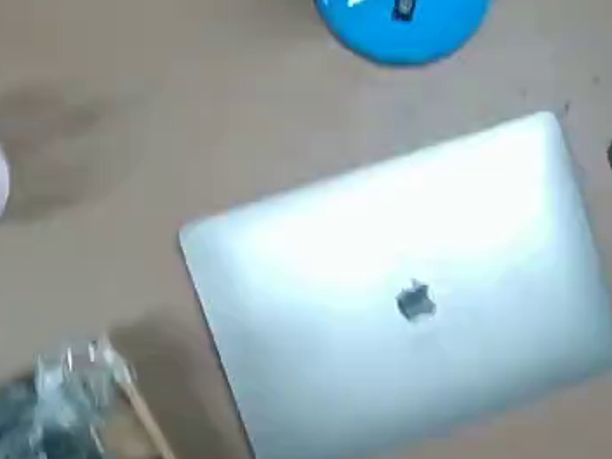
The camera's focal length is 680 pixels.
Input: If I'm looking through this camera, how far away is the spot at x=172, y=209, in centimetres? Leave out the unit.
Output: 51.3
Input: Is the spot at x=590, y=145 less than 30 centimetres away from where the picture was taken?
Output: No
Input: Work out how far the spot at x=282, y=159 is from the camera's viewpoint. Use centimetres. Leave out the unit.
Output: 51.9
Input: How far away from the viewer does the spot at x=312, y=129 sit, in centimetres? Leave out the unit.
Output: 52.1
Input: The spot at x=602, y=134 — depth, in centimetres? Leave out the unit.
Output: 53.4
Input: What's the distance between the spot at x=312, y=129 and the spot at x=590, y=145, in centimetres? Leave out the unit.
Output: 22.2
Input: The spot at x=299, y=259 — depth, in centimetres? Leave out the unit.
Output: 51.0
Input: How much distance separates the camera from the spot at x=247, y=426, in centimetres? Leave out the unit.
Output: 50.2
